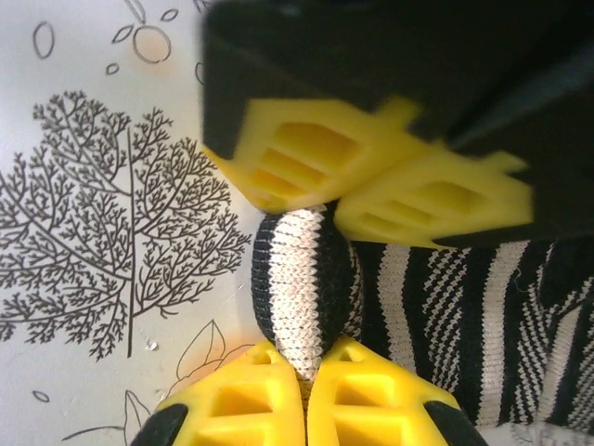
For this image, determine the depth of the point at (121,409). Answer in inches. Around 3.3 in.
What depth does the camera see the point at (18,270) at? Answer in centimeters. Around 7.6 cm.
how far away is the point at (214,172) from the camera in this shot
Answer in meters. Around 0.096 m.
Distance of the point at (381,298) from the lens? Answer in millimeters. Around 109 mm.
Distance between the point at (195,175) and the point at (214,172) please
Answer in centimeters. Around 0.5 cm.
